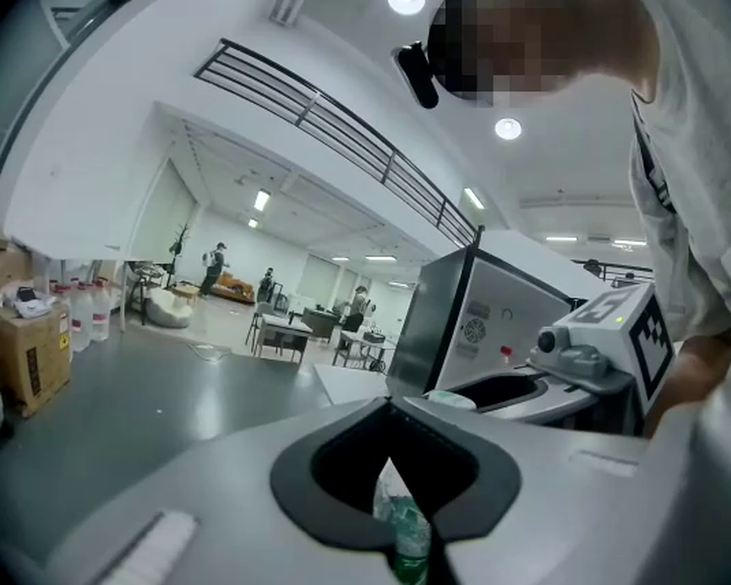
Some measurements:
Measure how far point <310, 111> and point <323, 137> are from each other. Answer in meters. Answer in JSON.

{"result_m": 0.42}

Measure how far point <314, 170> and point <511, 234> are from each other. Answer in meters. Answer in JSON.

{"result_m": 4.42}

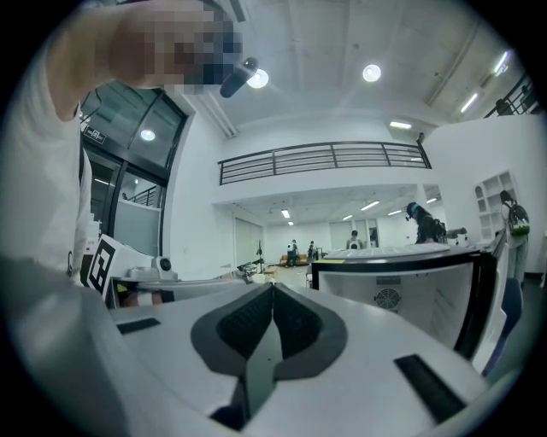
Measure how far point <261, 171> and point <349, 288> are from each other. Answer in meters. Answer in JSON.

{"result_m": 3.23}

Measure how far point <337, 146> and point <309, 189> are from each other. Answer in meters. Answer in JSON.

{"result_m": 1.57}

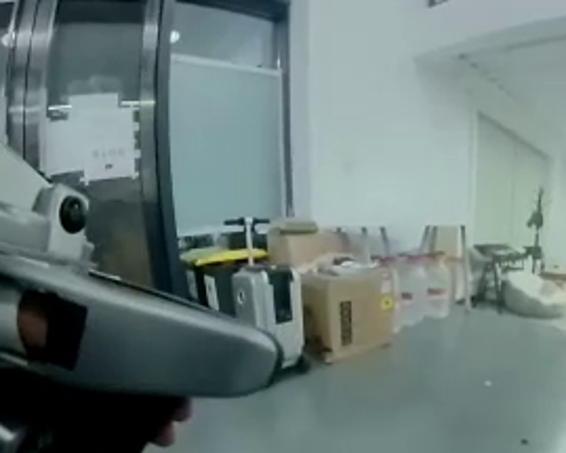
Measure how far point <508, 342> and point <264, 100> are from each other. Answer in meters. Answer in JSON.

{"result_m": 2.53}

Measure how far point <413, 182> and point <493, 182> are from each other. Answer in meters. Answer in JSON.

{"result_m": 2.04}

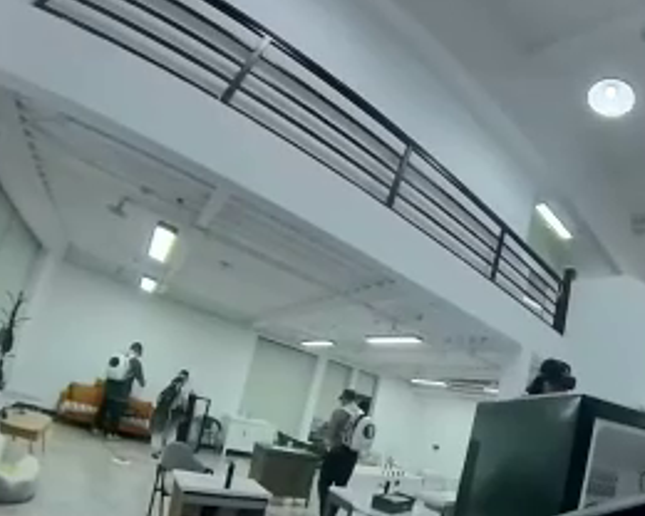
Measure how far point <418, 328> and point <202, 269> are from each other. Answer in meters. Answer in JSON.

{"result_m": 3.03}

Measure how far point <628, 291> and point <375, 110> are from each other. Answer in meters. Answer in JSON.

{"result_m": 3.71}

